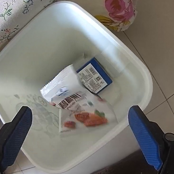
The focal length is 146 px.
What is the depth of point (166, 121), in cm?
38.7
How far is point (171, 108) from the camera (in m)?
0.39
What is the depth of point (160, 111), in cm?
39.9
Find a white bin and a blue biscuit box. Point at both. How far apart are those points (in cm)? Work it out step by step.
White bin: at (138, 73), depth ≈ 19.1 cm
Blue biscuit box: at (96, 77), depth ≈ 42.2 cm
Gap in the image plane ≈ 3.9 cm
Depth gap = 42.2 - 19.1 = 23.1 cm
Straight-line distance = sqrt(gap in the image plane^2 + depth gap^2) = sqrt(3.9^2 + 23.1^2) = 23.4 cm
